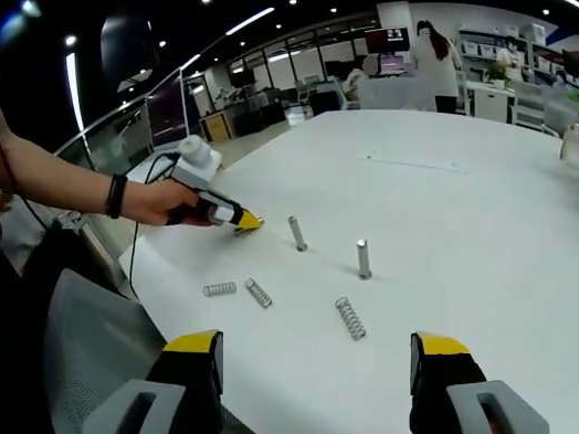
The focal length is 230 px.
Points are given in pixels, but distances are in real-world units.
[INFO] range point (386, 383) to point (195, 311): 27.1 cm
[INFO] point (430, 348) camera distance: 7.5 cm
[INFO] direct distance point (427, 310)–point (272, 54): 643.2 cm
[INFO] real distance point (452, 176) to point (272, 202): 39.2 cm
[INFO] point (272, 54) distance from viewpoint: 496.2 cm
